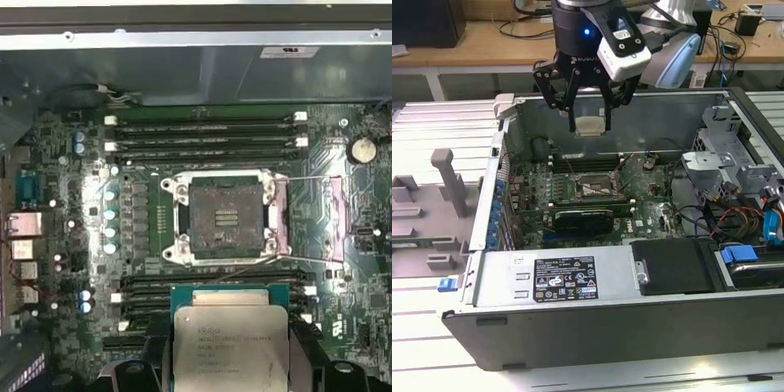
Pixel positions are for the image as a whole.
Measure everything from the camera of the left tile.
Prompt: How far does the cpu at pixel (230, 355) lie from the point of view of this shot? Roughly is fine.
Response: Approx. 152 mm

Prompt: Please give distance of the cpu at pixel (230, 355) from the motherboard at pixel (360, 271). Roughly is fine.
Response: Approx. 214 mm

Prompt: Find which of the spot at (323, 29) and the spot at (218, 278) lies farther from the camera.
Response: The spot at (218, 278)

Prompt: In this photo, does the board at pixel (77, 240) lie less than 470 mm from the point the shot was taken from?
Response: Yes

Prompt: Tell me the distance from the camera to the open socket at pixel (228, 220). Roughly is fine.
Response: Approx. 324 mm

